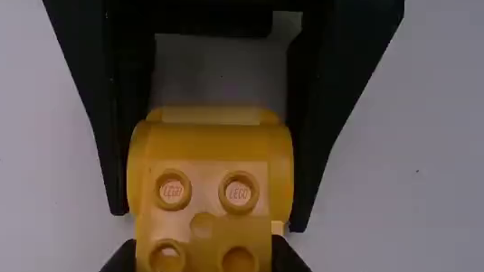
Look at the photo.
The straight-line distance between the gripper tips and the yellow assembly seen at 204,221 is 0.6 in.
